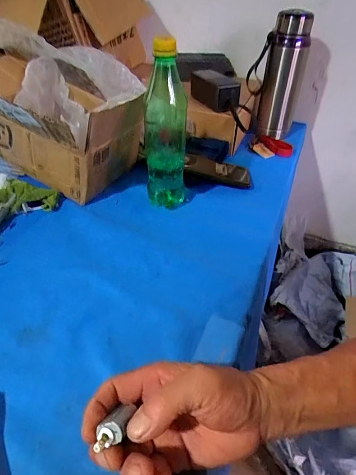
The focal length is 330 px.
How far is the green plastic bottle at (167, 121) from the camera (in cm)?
50.2
